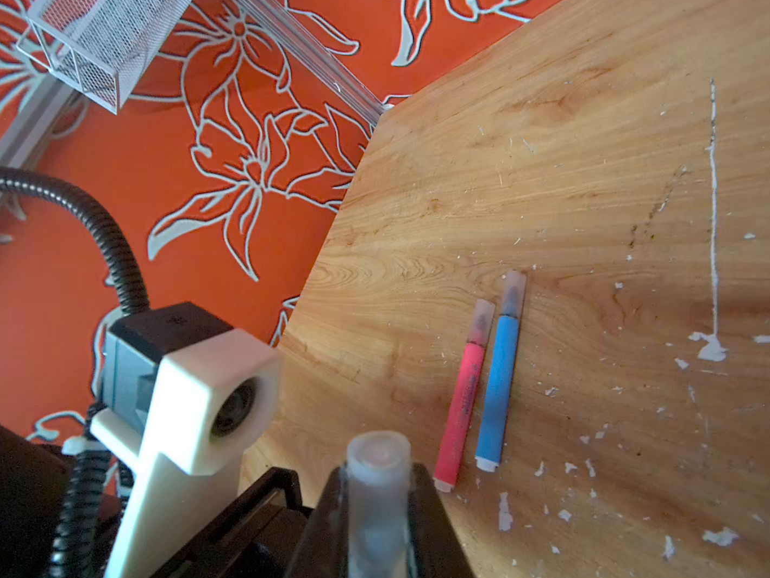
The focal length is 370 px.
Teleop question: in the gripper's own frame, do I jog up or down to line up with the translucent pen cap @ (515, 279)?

Down

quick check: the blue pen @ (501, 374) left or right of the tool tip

Right

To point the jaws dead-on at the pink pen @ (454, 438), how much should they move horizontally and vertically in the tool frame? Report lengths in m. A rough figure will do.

0.06 m to the right; 0.13 m down

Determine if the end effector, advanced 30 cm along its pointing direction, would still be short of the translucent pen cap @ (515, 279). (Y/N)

N

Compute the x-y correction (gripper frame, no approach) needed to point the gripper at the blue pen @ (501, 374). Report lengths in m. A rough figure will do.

0.09 m to the right; 0.09 m down

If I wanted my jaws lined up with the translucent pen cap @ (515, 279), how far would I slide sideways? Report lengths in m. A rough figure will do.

0.11 m to the right

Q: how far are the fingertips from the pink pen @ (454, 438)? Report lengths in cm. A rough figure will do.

~19 cm

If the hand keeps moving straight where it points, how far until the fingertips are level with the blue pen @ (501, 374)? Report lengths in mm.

~135 mm

